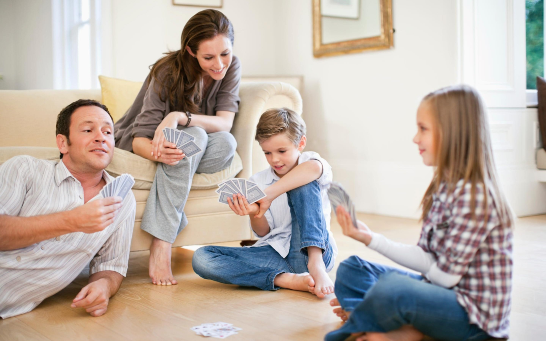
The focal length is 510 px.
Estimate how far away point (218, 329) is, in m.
1.529
